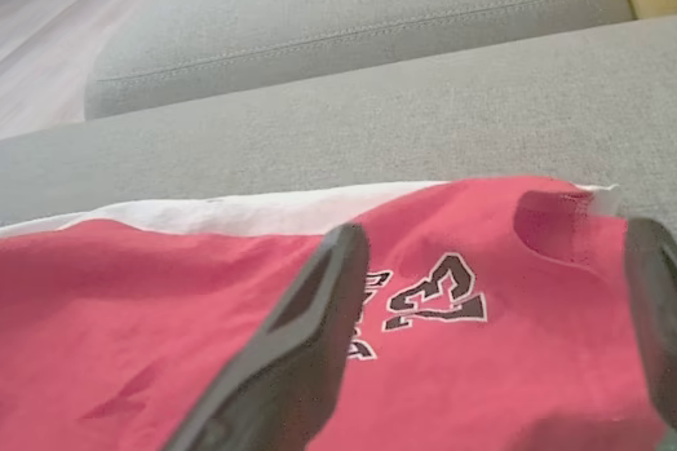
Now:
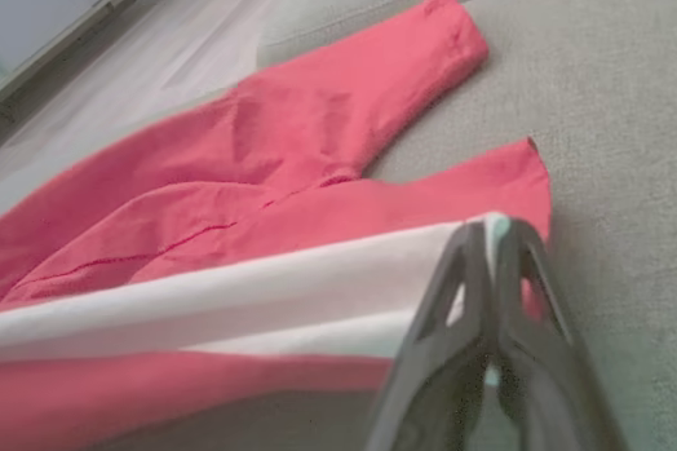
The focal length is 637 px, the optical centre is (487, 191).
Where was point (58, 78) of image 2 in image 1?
out of view
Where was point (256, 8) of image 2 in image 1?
[91, 13]
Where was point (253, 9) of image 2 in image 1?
[88, 14]
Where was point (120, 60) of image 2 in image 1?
out of view
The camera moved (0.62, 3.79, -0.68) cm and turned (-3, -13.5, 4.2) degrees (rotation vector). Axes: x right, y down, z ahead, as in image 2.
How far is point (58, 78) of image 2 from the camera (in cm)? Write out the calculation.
Match in image 1: out of view, so can't triangulate
Depth by eye ~ 259.3 cm
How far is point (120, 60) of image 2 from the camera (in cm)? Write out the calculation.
Match in image 1: out of view, so can't triangulate
Depth by eye ~ 240.3 cm
